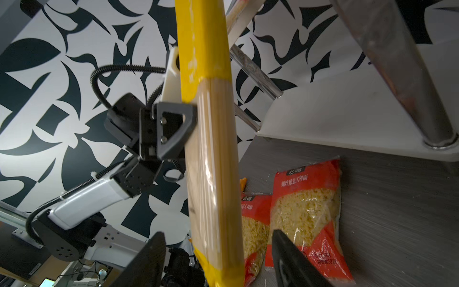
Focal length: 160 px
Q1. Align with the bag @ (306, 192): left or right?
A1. right

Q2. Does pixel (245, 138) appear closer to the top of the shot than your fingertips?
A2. yes

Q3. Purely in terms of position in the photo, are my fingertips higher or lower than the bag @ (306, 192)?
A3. lower

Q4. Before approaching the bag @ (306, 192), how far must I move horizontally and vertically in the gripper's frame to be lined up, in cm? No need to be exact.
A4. right by 19 cm / down by 15 cm

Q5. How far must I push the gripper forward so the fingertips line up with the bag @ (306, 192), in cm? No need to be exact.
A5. about 20 cm

